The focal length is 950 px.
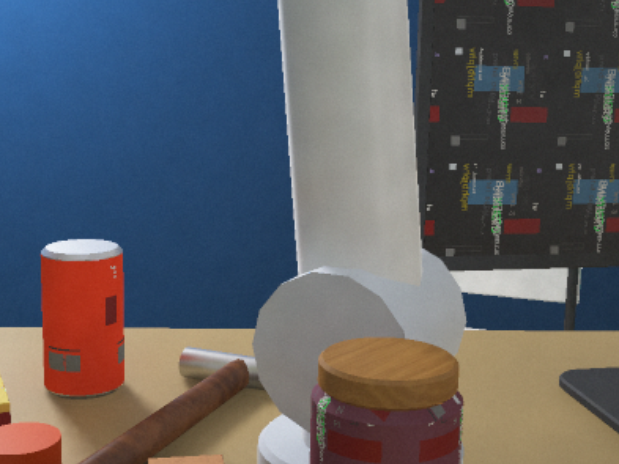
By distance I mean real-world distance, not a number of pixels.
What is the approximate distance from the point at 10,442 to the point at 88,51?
2282mm

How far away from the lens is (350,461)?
44.5 centimetres

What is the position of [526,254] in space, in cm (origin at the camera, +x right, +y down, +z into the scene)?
(16.6, 1.7, 72.3)

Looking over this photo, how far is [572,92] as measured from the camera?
704mm

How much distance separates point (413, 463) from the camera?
0.44m

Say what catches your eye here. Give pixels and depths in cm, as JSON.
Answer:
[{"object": "hammer", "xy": [123, 450], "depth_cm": 63.3}]

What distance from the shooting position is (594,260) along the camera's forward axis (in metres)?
0.74

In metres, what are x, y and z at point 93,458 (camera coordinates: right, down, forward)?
(-0.139, 0.146, 0.615)

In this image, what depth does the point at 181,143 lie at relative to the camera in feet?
9.63

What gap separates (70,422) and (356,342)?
0.33 m

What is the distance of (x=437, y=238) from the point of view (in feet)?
2.32

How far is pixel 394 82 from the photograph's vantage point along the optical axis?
1.859ft

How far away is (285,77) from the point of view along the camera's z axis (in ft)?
1.93
